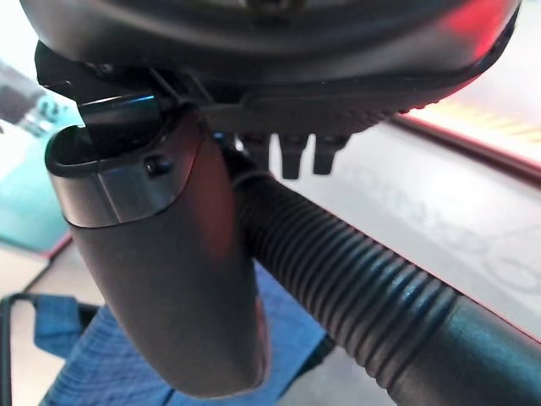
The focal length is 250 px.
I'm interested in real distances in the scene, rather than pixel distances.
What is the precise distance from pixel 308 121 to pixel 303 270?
4.0 centimetres

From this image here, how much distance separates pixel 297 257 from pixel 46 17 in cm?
6.9

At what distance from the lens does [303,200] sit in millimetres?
83

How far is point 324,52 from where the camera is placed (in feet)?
0.152

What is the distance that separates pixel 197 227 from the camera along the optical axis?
2.43 inches

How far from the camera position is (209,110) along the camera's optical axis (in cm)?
6.5

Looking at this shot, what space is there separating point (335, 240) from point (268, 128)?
0.120 ft

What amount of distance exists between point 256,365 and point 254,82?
84 millimetres

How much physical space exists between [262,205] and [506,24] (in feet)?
0.230

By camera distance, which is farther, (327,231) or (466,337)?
(327,231)

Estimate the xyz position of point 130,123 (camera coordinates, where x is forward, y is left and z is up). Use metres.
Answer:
(0.053, 0.029, 0.019)

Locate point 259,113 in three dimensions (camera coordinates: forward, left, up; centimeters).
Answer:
(6.5, 0.3, 2.5)

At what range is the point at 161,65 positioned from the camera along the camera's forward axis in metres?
0.050

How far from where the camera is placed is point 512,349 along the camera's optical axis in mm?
47

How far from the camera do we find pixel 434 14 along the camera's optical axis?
0.044 metres

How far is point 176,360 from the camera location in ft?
0.237

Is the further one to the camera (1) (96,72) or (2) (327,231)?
(2) (327,231)

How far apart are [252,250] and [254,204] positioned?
15 millimetres

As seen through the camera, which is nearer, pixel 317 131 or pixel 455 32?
pixel 455 32

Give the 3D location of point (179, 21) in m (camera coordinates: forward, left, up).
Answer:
(0.041, 0.015, 0.031)

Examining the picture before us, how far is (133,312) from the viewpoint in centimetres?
6.5
